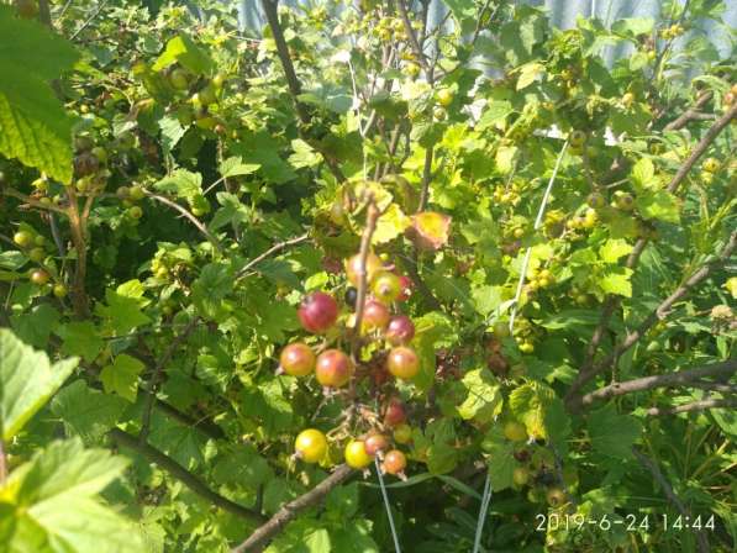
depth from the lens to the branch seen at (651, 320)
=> 586 mm
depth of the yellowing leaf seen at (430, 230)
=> 378 mm
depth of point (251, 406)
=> 563 mm
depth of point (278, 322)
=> 537 mm
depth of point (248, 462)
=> 572 mm
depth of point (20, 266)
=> 541 mm
